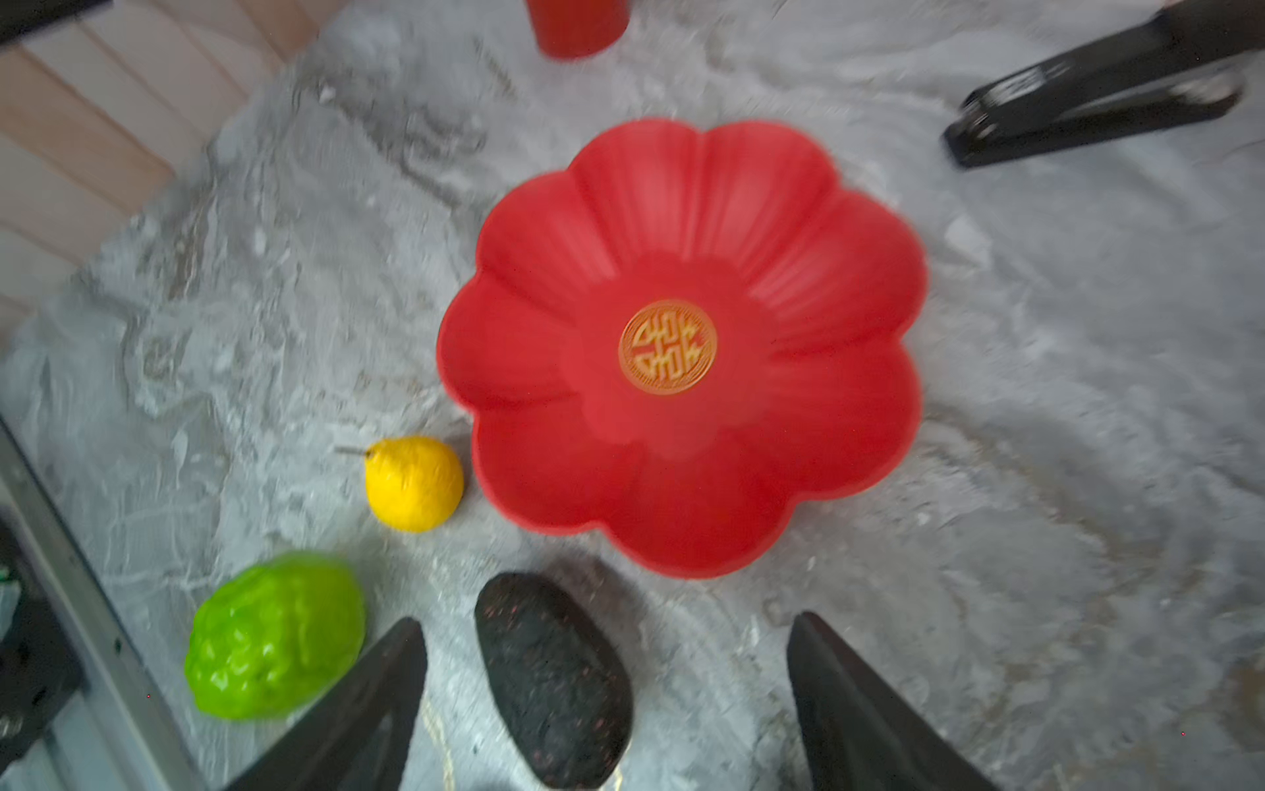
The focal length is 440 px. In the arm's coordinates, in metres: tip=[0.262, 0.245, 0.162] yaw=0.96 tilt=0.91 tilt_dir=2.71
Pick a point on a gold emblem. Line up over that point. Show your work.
Gold emblem: pixel (669, 333)
Going straight down, the gripper lands at: (661, 615)
Gap right in the image: about 0.014 m
Gap up in the image: about 0.151 m
Image right, in the arm's axes = (cos(yaw), sin(yaw)) = (cos(0.96), sin(0.96)) = (0.574, 0.819)
Image up, in the arm's axes = (-sin(yaw), cos(yaw)) = (-0.819, 0.574)
Move = gap right * image right + gap up * image up = 0.014 * (0.574, 0.819) + 0.151 * (-0.819, 0.574) = (-0.116, 0.098) m
New position = tip + move = (0.262, 0.245) + (-0.116, 0.098) = (0.146, 0.343) m
Distance to move = sqrt((-0.116)^2 + 0.098^2) = 0.152 m
Lined up already (within 0.02 m)? 0.152 >= 0.02, so no
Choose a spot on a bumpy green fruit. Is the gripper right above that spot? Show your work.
Bumpy green fruit: pixel (279, 627)
Going straight down, the gripper lands at: (661, 615)
Gap right in the image: about -0.171 m
Gap up in the image: about -0.004 m
Image right, in the arm's axes = (cos(yaw), sin(yaw)) = (cos(0.96), sin(0.96)) = (0.574, 0.819)
Image up, in the arm's axes = (-sin(yaw), cos(yaw)) = (-0.819, 0.574)
Move = gap right * image right + gap up * image up = -0.171 * (0.574, 0.819) + (-0.004) * (-0.819, 0.574) = (-0.095, -0.142) m
New position = tip + move = (0.262, 0.245) + (-0.095, -0.142) = (0.167, 0.103) m
Distance to move = sqrt((-0.095)^2 + (-0.142)^2) = 0.171 m
Lined up (within 0.02 m)? 0.171 >= 0.02, so no
